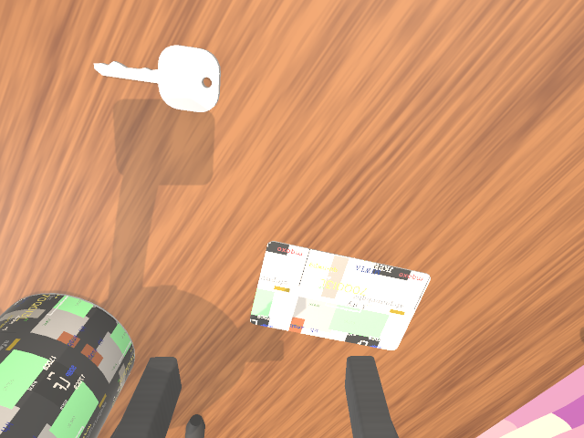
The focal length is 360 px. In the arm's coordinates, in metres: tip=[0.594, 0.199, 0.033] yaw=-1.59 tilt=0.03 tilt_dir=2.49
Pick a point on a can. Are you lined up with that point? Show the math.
Can: at (60, 367)
Spot straight below the gripper: (274, 262)
Error right in the picture: about -0.092 m
Error up in the picture: about -0.028 m
Picture right, in the arm's axes = (cos(yaw), sin(yaw)) = (cos(-1.59), sin(-1.59)) = (-0.019, -1.000)
Picture up, in the arm's axes = (-sin(yaw), cos(yaw)) = (1.000, -0.019)
Move = error right * picture right + error up * picture up = -0.092 * (-0.019, -1.000) + (-0.028) * (1.000, -0.019) = (-0.026, 0.093) m
Target = tip + move = (0.594, 0.199) + (-0.026, 0.093) = (0.568, 0.292) m
Length of the move = sqrt((-0.026)^2 + 0.093^2) = 0.097 m
Lined up (within 0.02 m)? 0.097 >= 0.02, so no
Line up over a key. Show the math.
Key: at (177, 77)
Spot straight below the gripper: (274, 262)
Error right in the picture: about -0.037 m
Error up in the picture: about 0.088 m
Picture right, in the arm's axes = (cos(yaw), sin(yaw)) = (cos(-1.59), sin(-1.59)) = (-0.019, -1.000)
Picture up, in the arm's axes = (-sin(yaw), cos(yaw)) = (1.000, -0.019)
Move = error right * picture right + error up * picture up = -0.037 * (-0.019, -1.000) + 0.088 * (1.000, -0.019) = (0.089, 0.035) m
Target = tip + move = (0.594, 0.199) + (0.089, 0.035) = (0.683, 0.234) m
Length of the move = sqrt(0.089^2 + 0.035^2) = 0.096 m
Lined up already (within 0.02 m)? 0.096 >= 0.02, so no
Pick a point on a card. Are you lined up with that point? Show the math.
Card: at (336, 296)
Spot straight below the gripper: (274, 262)
Error right in the picture: about 0.032 m
Error up in the picture: about -0.020 m
Picture right, in the arm's axes = (cos(yaw), sin(yaw)) = (cos(-1.59), sin(-1.59)) = (-0.019, -1.000)
Picture up, in the arm's axes = (-sin(yaw), cos(yaw)) = (1.000, -0.019)
Move = error right * picture right + error up * picture up = 0.032 * (-0.019, -1.000) + (-0.020) * (1.000, -0.019) = (-0.021, -0.032) m
Target = tip + move = (0.594, 0.199) + (-0.021, -0.032) = (0.573, 0.167) m
Length of the move = sqrt((-0.021)^2 + (-0.032)^2) = 0.038 m
Lined up (within 0.02 m)? 0.038 >= 0.02, so no
